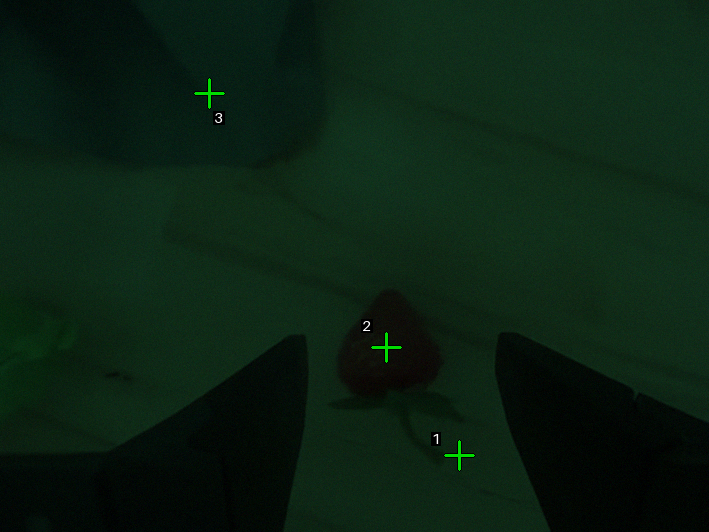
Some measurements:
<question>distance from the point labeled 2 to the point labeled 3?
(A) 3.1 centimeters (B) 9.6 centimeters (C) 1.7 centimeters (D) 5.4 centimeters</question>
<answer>B</answer>
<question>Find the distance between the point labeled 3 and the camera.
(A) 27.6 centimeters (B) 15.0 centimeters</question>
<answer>B</answer>
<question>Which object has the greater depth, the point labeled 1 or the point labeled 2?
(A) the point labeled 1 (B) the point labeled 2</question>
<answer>A</answer>
